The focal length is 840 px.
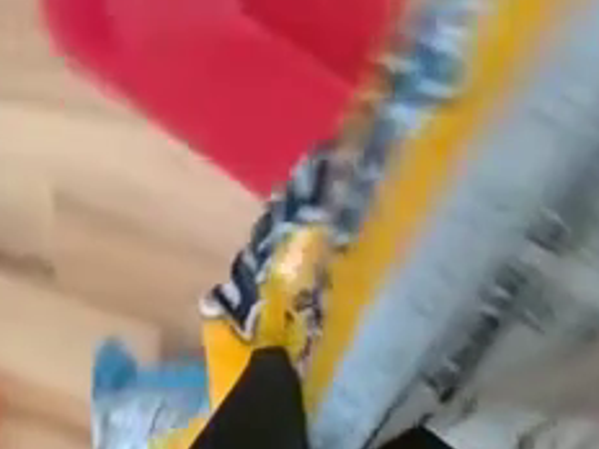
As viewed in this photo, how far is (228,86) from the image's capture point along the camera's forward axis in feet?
0.813

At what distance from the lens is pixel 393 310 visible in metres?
0.079

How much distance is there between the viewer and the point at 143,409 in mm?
271

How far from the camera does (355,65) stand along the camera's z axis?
235 millimetres

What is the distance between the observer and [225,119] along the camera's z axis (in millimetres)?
248

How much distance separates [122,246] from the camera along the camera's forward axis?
0.295 metres

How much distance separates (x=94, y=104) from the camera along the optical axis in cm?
28.6

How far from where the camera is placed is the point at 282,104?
0.242m

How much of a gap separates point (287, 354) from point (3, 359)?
274 mm

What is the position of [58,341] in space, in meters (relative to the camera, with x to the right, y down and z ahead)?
(-0.096, 0.046, 0.326)

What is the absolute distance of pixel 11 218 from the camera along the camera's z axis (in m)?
0.321

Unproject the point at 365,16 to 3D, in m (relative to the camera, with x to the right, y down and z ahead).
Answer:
(0.017, -0.056, 0.230)

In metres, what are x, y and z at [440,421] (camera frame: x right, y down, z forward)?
(0.014, 0.020, 0.088)
